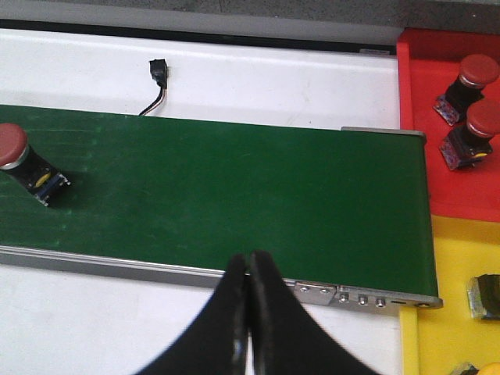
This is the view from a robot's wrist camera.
Query: The yellow tray located at x=446, y=273 sits on which side of the fingers, left or right?
Result: Right
Query: The red tray located at x=422, y=117 sits on which side of the fingers, left or right?
Result: Right
Query: How far is the red tray located at x=422, y=117 beyond where the jaws currently end, along the gripper axis?
Result: Roughly 35cm
Query: how far ahead along the gripper direction is the yellow tray located at x=446, y=273
Result: Roughly 22cm
